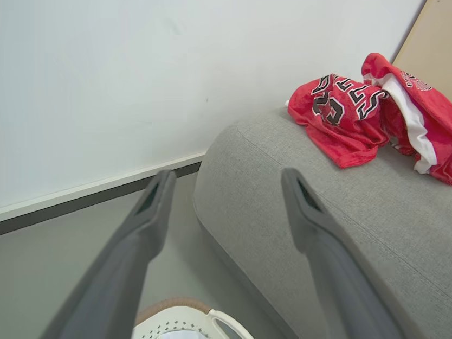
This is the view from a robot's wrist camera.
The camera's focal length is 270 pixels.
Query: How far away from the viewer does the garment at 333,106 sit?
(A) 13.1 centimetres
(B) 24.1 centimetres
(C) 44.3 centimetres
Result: (C) 44.3 centimetres
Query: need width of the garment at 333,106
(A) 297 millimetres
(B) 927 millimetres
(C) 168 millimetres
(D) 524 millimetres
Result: (C) 168 millimetres
